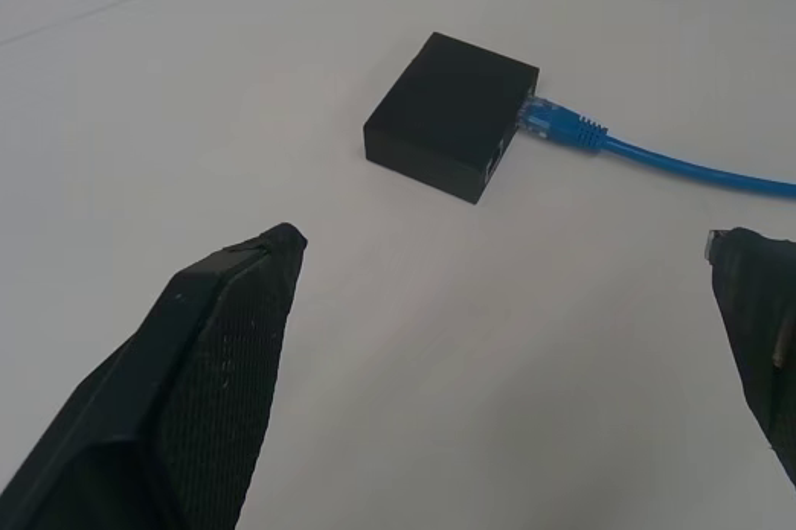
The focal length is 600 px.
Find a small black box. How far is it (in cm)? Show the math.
Position in the image: (442, 127)
Endpoints: (390, 88), (510, 138)
Span in the image = sqrt((510 - 390)**2 + (138 - 88)**2) = 130 px
Real span ~ 4.7 cm
Depth = focal length * real span / span in the image = 600 * 4.7 / 130 = 21.7 cm
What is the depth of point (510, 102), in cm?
21.3
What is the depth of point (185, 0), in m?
0.265
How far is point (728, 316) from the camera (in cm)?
9.3
